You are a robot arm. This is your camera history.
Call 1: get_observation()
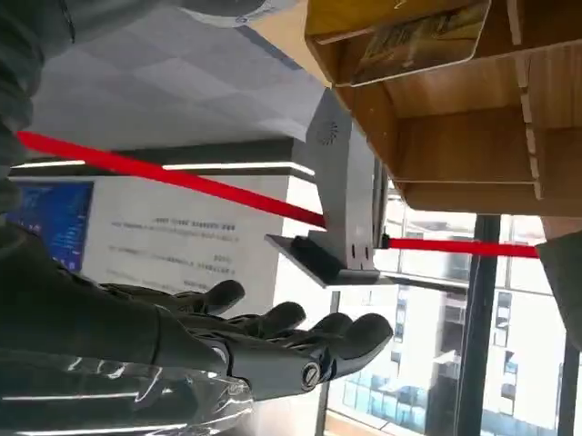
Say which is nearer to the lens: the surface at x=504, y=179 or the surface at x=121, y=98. The surface at x=504, y=179.
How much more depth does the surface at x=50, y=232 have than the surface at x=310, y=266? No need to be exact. 14 ft.
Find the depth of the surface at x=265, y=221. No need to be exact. 12 ft.
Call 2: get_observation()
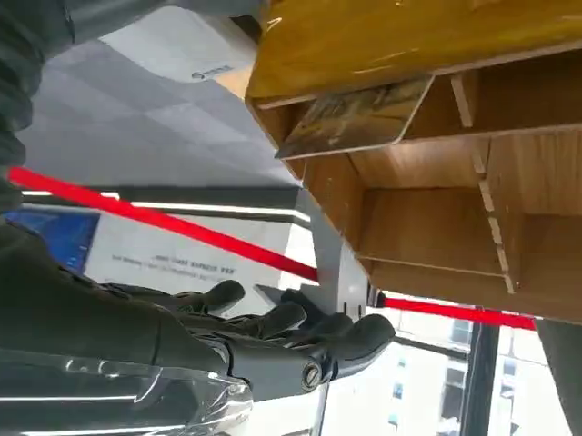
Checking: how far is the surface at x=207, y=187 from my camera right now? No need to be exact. 14 ft.
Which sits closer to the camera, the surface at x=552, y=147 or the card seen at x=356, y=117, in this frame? The card seen at x=356, y=117.
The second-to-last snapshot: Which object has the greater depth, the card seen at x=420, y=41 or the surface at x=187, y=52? The surface at x=187, y=52.
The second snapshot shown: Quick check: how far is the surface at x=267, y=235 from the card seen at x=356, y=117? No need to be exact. 12 ft.
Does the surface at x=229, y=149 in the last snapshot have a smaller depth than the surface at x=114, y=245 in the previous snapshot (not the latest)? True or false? True.
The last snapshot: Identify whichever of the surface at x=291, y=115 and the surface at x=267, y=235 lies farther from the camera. The surface at x=267, y=235.
